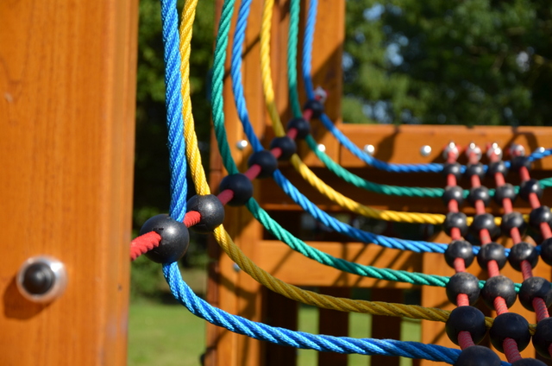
What's the distance to the round metal bolt seen at (41, 279) from the camera position (m)? A rough figure will do. Leave out the unit.
Answer:
0.60
Does pixel (53, 190) or the black plastic ball seen at (168, 238) sit farther from the camera?
Answer:
black plastic ball seen at (168, 238)
How far back from the lens is pixel (74, 277) (m)? A rough figure will do. Leave out the unit.
Answer:
0.61
What's the spatial distance between the round metal bolt seen at (41, 279) and the black plastic ball seen at (168, 238) (m)? A rough figure will do. Leave out the unit.
Answer:
0.23
Find the distance between pixel (13, 250) and the camera. (in m) A rough figure will do. Leave out the unit.
Answer:
0.62
Estimate how far from the lens pixel (3, 75) is. (in m) A rough figure will do. Leave out the unit.
Answer:
0.63
